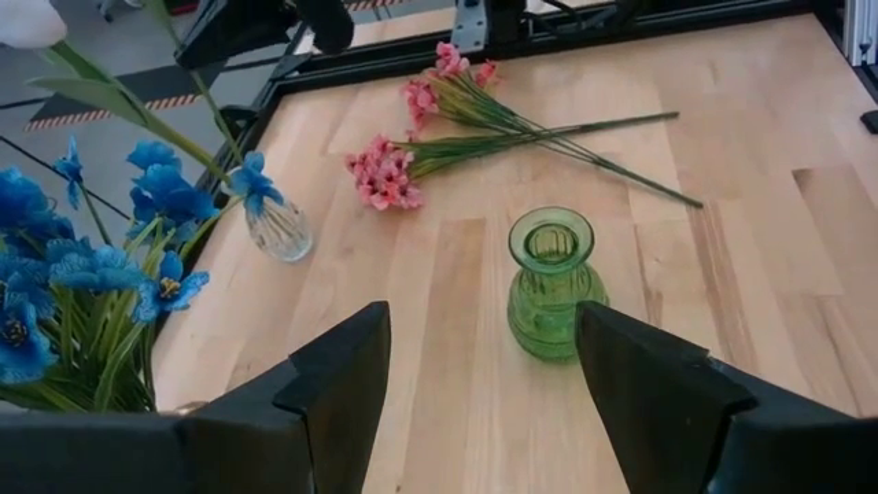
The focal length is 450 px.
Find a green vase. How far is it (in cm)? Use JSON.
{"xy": [552, 280], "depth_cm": 28.1}
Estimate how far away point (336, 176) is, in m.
0.57
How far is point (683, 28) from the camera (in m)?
0.57
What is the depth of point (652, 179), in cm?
44.3
